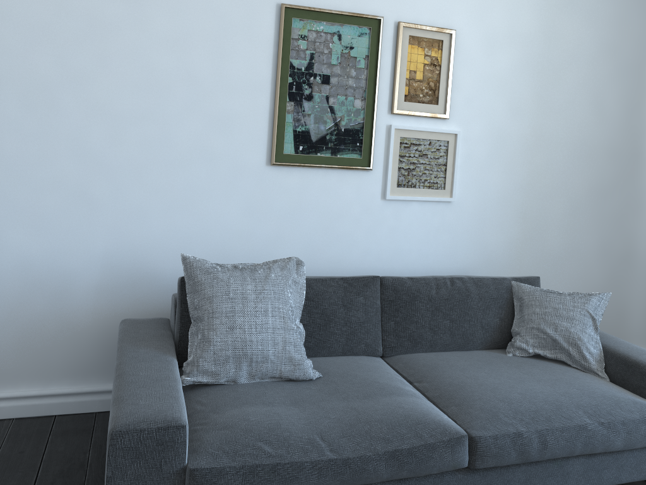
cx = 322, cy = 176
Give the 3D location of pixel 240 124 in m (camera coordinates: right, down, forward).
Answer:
(-0.41, -0.26, 2.77)

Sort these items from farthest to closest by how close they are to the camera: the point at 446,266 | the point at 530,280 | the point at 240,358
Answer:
the point at 446,266 > the point at 530,280 > the point at 240,358

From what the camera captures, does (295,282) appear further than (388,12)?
No

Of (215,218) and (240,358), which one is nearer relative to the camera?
(240,358)

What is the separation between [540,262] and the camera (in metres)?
3.41

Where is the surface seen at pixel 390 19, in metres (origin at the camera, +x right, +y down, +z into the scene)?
(0.36, -0.84, 2.99)

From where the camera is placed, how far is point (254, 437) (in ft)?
5.80

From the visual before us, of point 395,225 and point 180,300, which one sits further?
point 395,225

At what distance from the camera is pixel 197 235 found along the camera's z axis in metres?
2.74

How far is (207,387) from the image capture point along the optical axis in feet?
6.89

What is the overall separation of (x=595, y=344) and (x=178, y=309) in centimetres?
192

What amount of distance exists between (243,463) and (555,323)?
5.48 feet

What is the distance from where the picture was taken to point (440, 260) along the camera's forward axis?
3.18 metres

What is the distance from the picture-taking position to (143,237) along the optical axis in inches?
105

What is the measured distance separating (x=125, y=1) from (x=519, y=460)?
2501 mm

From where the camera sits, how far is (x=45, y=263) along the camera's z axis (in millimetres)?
2534

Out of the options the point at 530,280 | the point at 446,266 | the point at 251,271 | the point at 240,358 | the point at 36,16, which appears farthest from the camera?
the point at 446,266

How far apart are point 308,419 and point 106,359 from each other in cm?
122

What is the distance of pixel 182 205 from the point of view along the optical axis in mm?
2712

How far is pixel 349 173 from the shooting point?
298 centimetres

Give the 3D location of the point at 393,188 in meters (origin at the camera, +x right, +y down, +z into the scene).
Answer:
(0.39, 0.07, 3.05)

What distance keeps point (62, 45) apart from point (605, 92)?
3104mm

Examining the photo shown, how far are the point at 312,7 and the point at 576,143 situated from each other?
72.9 inches
